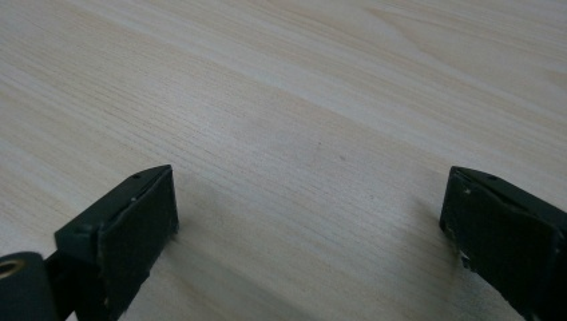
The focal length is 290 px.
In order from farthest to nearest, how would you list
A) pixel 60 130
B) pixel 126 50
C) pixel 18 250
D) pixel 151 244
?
pixel 126 50 → pixel 60 130 → pixel 18 250 → pixel 151 244

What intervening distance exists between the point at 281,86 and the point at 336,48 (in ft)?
0.116

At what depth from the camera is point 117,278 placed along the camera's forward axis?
60mm

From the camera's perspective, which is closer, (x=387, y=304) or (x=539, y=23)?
(x=387, y=304)

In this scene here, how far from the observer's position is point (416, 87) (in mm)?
129

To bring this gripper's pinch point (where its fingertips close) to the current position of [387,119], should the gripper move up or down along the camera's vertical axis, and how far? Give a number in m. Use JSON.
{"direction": "up", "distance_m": 0.023}

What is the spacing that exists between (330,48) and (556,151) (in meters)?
0.103

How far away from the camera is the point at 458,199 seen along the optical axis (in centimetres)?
8.1

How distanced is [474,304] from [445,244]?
0.019 metres

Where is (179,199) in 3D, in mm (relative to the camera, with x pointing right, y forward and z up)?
(-37, 105, -14)

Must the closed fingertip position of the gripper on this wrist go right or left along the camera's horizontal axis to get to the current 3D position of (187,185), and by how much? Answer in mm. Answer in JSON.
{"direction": "left", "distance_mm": 44}

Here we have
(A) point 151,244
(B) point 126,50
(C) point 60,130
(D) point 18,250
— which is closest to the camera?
(A) point 151,244

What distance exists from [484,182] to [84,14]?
0.628 ft

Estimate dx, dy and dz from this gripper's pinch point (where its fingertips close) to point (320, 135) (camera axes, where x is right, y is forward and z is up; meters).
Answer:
(0.006, 0.005, 0.016)

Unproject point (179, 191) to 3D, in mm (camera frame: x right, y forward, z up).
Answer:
(-38, 106, -12)

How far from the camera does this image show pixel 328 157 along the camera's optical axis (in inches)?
4.46

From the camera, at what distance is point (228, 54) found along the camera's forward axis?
0.138 meters

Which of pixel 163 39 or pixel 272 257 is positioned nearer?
pixel 272 257

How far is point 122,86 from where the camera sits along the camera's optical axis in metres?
0.129

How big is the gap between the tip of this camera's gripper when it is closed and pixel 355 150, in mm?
22

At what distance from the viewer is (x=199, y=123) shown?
12.0 cm

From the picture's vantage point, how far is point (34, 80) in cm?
13.0

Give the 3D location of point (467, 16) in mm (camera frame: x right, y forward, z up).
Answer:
(97, 151, 75)

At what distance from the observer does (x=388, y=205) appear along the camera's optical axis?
0.344 feet

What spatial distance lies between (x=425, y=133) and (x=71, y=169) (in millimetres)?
140

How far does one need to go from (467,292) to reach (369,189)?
4.4 centimetres
